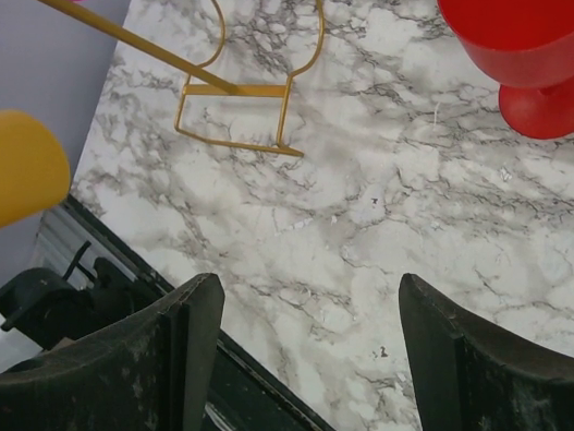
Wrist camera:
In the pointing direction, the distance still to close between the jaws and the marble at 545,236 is 0.12 meters.
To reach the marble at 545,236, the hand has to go right.
